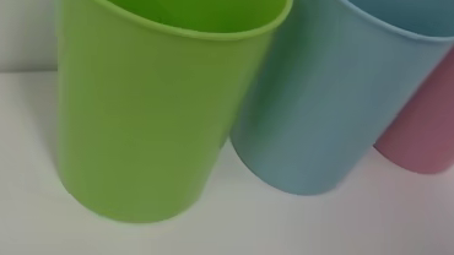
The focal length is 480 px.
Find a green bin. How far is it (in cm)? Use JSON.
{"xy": [157, 34], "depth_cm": 28.0}
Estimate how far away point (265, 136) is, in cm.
49.6
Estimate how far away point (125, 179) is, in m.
0.398
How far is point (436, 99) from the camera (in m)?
0.537
